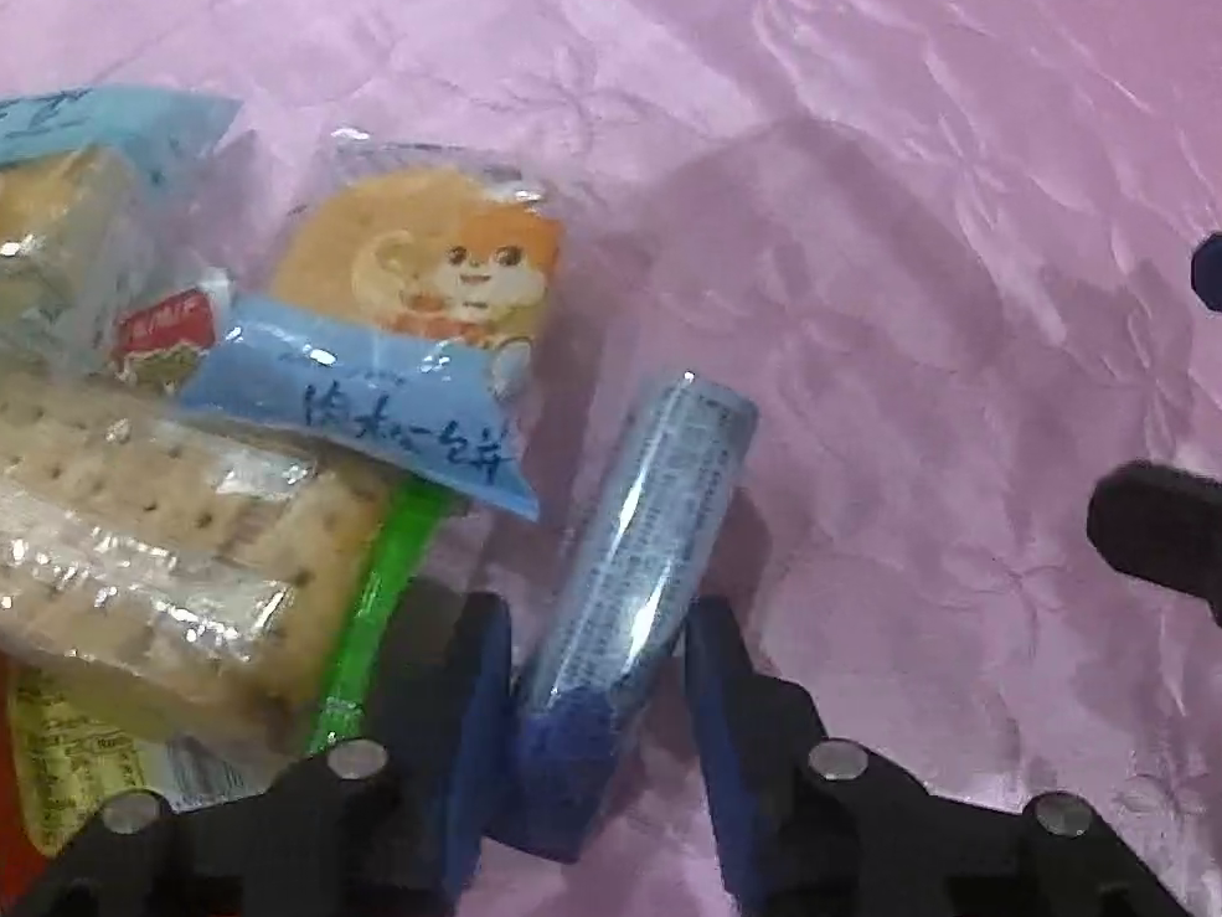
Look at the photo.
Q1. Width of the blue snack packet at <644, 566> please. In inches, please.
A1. 0.7 inches

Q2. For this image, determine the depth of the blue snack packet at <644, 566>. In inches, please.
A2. 4.4 inches

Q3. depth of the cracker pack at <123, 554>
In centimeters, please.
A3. 11.4 centimeters

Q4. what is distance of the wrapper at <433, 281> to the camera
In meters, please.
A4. 0.130 meters

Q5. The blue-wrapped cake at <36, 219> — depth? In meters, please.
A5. 0.121 meters

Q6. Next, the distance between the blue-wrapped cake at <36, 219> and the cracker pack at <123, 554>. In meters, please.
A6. 0.072 meters

